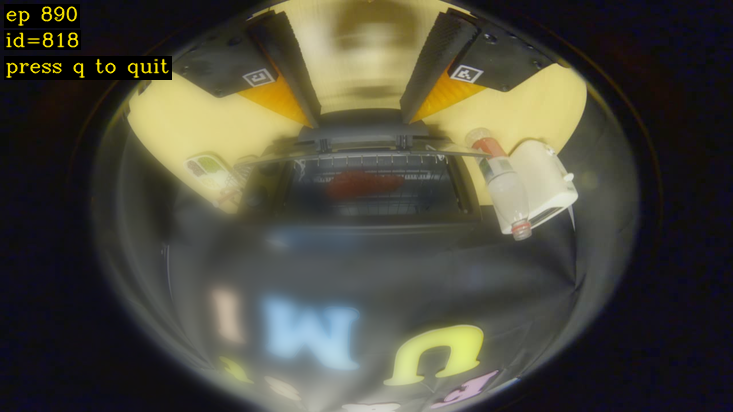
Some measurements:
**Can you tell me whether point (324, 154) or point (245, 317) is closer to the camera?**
point (324, 154)

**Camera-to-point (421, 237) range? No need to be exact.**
258 millimetres

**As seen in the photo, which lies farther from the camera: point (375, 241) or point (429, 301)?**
point (429, 301)

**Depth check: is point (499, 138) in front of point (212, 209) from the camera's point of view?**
yes

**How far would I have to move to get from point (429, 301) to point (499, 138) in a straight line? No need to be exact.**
543 millimetres

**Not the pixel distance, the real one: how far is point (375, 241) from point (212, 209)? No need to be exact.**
955 millimetres

